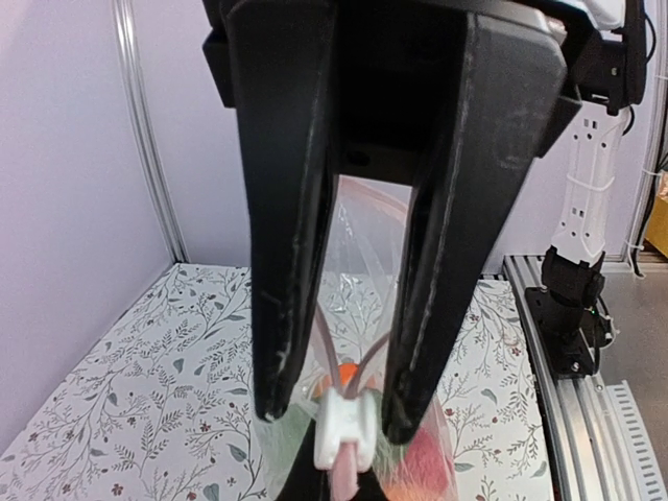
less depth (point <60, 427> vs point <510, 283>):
Point <60, 427>
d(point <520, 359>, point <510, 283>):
20 centimetres
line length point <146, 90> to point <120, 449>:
66 centimetres
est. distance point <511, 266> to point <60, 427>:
82 centimetres
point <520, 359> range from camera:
43 centimetres
